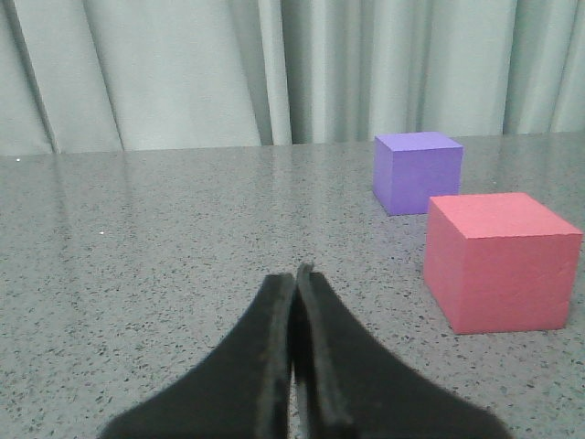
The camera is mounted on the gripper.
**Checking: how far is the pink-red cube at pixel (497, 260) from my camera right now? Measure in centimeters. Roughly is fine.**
about 23 cm

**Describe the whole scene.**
Two plain blocks, one pinkish red and one purple, sit on the right side of a speckled grey surface. A pale curtain hangs along the back, and the dark tip of a gripper reaches in from the bottom. The left side of the surface is empty.

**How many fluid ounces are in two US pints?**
There are 32 US fluid ounces in two US pints.

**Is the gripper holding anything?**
No, it isn't.

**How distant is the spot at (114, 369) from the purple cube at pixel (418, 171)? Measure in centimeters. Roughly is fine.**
about 27 cm

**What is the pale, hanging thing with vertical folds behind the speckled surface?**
It looks like a pale curtain.

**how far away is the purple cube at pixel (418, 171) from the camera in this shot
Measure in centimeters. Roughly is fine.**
about 38 cm

